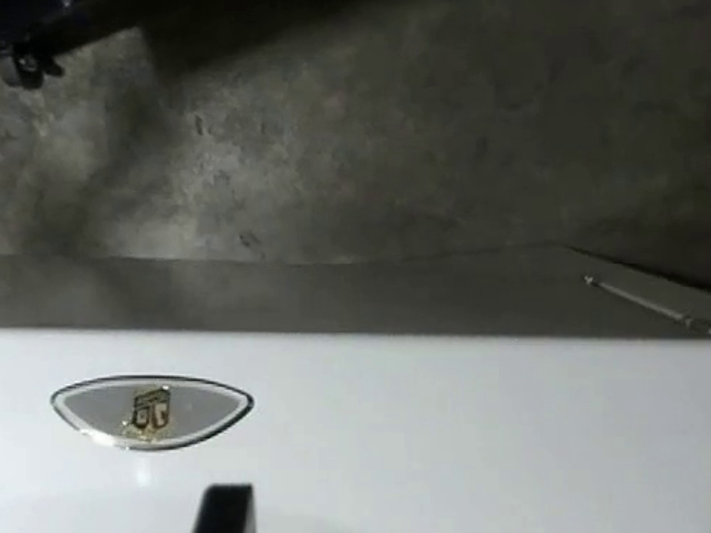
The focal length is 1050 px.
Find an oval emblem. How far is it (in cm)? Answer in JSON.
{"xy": [138, 413], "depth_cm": 50.3}
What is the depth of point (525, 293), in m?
0.708
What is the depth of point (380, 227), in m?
1.356
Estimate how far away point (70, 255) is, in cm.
137.6
